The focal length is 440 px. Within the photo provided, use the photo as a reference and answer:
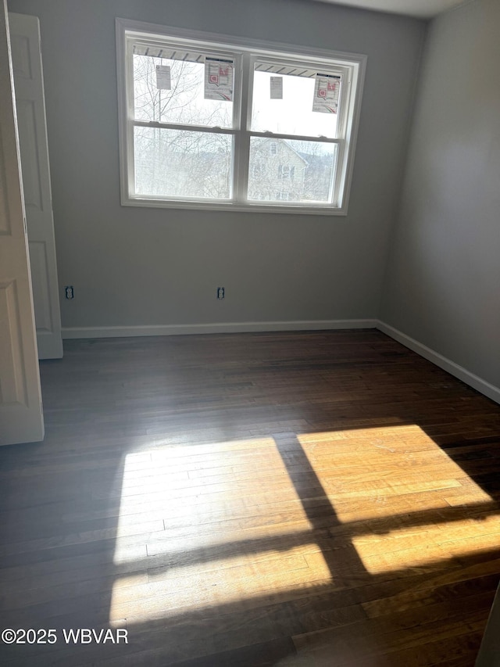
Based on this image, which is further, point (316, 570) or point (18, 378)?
point (18, 378)

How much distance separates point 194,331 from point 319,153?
2.05 metres

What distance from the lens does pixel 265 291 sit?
427cm

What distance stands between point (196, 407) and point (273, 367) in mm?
905

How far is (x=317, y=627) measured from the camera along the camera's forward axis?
1446mm

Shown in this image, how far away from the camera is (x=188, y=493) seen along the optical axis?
6.66ft

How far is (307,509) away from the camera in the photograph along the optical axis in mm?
1979

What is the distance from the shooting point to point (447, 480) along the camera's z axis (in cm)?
224

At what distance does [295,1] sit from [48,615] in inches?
171

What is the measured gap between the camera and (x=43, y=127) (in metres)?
2.90

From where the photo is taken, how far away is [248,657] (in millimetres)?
1340

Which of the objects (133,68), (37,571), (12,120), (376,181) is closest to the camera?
(37,571)

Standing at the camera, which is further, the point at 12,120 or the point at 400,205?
the point at 400,205

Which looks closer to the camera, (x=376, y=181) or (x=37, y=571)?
(x=37, y=571)

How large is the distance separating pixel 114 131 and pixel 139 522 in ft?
9.92

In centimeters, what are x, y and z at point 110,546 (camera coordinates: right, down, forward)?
(-55, 83, 171)

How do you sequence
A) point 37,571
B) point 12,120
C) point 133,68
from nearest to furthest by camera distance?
point 37,571, point 12,120, point 133,68

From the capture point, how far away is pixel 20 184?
2039mm

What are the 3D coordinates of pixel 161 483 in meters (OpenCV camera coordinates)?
(-0.42, 0.72, 2.08)

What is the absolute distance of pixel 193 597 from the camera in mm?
1518

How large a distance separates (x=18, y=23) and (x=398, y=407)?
11.3ft

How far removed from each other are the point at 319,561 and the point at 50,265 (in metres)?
2.66

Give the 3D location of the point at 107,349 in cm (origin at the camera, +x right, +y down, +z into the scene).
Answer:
(-120, 14, 367)
